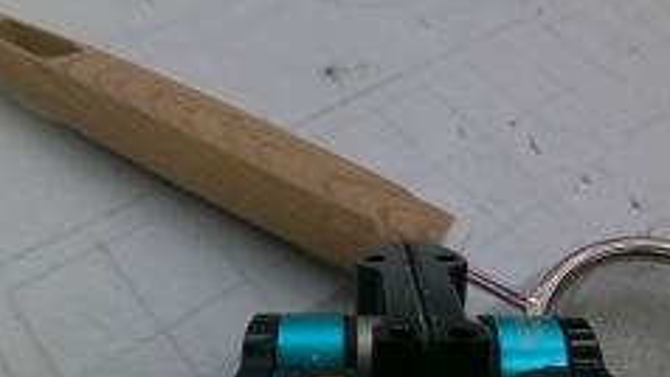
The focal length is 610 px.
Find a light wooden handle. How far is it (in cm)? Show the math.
Location: (201, 142)
Edges: (176, 184), (219, 98)
Size in pixels = √((219 - 176)² + (184 - 98)²) = 96 px
Real size ≈ 2.1 cm
Depth = focal length × real size / size in pixels = 610 × 2.1 / 96 = 13.3 cm
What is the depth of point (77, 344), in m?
0.112
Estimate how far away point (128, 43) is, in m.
0.161
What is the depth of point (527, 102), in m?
0.177
